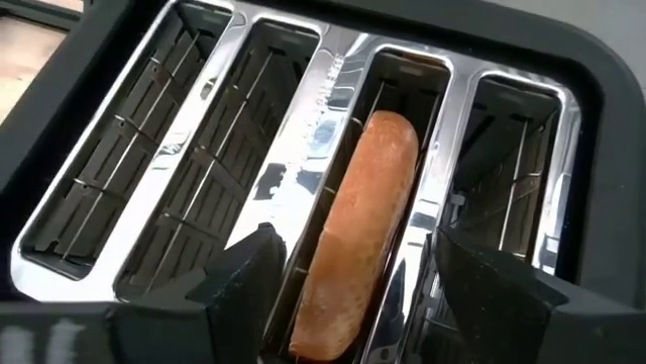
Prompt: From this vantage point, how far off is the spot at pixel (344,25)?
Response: Its depth is about 13.9 cm.

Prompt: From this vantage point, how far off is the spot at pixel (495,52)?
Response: Its depth is about 12.9 cm.

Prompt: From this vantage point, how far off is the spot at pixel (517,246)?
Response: Its depth is about 12.1 cm.

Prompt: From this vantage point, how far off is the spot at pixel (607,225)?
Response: Its depth is about 10.4 cm.

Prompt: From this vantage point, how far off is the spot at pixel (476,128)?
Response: Its depth is about 16.1 cm.

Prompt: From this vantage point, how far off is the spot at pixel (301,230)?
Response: Its depth is about 11.7 cm.

